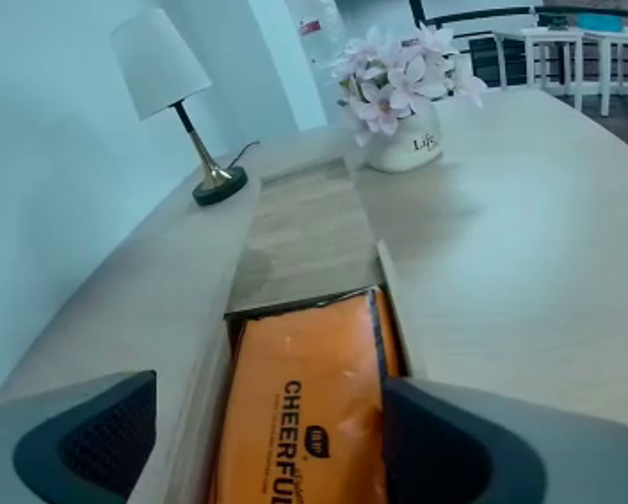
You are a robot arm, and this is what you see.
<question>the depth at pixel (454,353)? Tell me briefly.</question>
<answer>Around 18.6 centimeters.</answer>
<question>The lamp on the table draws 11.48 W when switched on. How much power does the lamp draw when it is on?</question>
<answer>11.48 W</answer>
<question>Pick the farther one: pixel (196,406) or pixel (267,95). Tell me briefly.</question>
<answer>That would be pixel (267,95).</answer>
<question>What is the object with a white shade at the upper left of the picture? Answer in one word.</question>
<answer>Lamp</answer>
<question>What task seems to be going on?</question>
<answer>Handling a pack in a box</answer>
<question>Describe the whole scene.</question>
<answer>A gripper is over a long wooden box on a pale table, with an orange pack sitting in the near end of the box. A lamp with a white shade and a white pot of pale pink flowers stand further back. White stools and a dark railing are visible in the background.</answer>
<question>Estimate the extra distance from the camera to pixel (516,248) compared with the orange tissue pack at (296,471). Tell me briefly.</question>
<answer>I'd say 14.9 centimeters.</answer>
